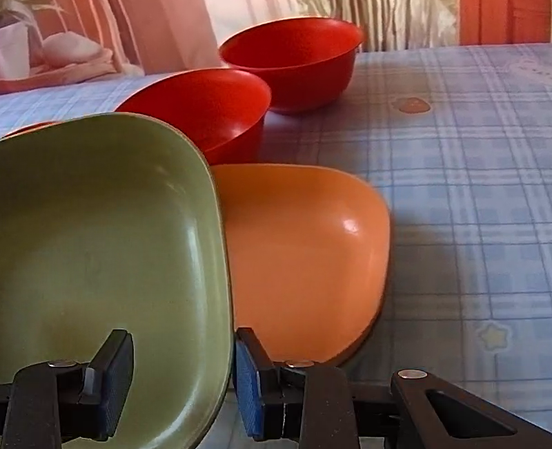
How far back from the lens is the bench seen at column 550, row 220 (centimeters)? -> About 28.7 centimeters
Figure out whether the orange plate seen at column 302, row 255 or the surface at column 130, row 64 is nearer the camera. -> The orange plate seen at column 302, row 255
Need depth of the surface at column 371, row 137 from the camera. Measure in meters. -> About 0.376 meters
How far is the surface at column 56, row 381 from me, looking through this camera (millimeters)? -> About 87 millimeters
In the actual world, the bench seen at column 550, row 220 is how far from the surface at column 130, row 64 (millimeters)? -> About 557 millimeters
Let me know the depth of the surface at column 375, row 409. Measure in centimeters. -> About 8.9 centimeters
